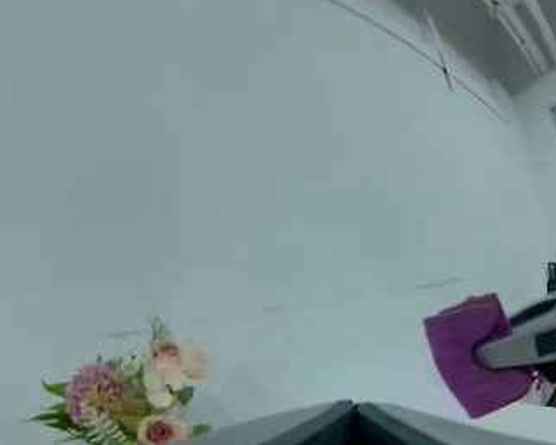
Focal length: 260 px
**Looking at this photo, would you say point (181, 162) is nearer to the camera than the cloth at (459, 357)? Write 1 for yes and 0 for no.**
0

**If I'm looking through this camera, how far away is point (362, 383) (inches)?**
It's roughly 19.8 inches from the lens.

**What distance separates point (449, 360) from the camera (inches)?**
6.3 inches or so.

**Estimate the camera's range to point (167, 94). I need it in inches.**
The depth is 21.6 inches.

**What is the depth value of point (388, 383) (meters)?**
It's about 0.524 meters away.

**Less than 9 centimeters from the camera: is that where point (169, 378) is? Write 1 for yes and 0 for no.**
0

